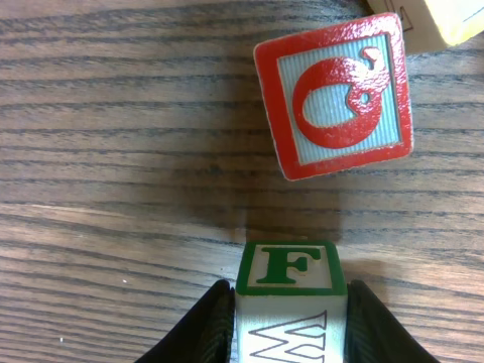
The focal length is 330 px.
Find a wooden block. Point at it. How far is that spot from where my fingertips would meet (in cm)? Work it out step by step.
Where the fingertips would meet: at (281, 298), depth ≈ 9.5 cm
Wooden block: at (290, 285), depth ≈ 8.6 cm
Forward = object depth - fingertip depth = 8.6 - 9.5 = -0.9 cm
Right of the fingertips ≈ 0.3 cm
Down from the fingertips ≈ -0.6 cm
Total distance = √(forward² + right² + down²) = √((-0.9)² + 0.3² + (-0.6)²) = 1.1 cm
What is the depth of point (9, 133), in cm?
9.9
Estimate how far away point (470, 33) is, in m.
0.064
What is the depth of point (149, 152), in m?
0.101
